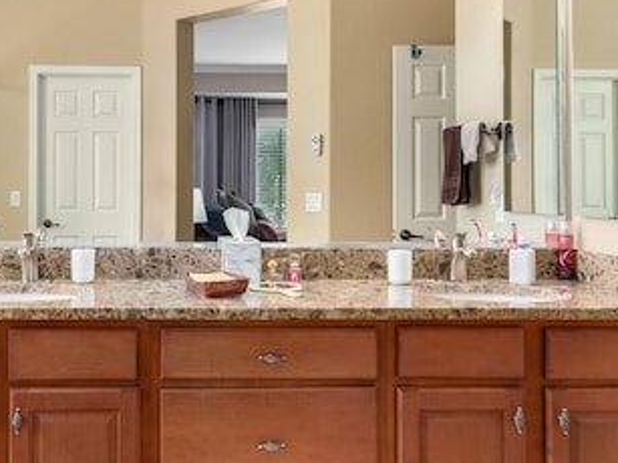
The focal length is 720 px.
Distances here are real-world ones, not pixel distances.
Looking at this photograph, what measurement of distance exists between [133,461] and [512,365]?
3.45 feet

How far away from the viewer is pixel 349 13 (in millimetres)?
2625

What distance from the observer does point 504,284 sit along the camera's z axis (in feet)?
8.67

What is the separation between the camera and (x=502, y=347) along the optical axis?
2.10 metres

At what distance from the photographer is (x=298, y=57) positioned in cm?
267

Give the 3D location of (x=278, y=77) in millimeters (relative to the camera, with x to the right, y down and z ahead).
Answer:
(-107, -534, 2480)

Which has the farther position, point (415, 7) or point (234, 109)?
point (234, 109)

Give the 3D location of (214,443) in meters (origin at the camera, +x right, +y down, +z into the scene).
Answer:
(-0.26, 0.57, 1.97)

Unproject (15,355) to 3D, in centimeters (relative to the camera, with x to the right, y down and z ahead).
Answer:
(-78, 33, 185)

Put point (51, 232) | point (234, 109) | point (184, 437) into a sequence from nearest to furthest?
point (184, 437) → point (51, 232) → point (234, 109)

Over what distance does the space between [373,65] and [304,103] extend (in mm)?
278

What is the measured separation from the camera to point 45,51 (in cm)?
240

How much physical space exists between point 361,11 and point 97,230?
123 cm

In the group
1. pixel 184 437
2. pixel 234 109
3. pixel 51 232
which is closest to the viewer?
pixel 184 437

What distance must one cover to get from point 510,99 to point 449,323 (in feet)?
3.43

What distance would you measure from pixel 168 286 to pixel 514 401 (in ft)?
3.44

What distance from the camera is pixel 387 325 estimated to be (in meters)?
2.05

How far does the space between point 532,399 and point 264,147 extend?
1329mm

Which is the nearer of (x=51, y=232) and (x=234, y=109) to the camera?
(x=51, y=232)

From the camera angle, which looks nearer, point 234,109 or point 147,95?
point 147,95

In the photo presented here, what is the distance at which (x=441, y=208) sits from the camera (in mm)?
2685

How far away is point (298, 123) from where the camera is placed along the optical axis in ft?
8.81

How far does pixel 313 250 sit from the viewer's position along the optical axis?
2592 millimetres
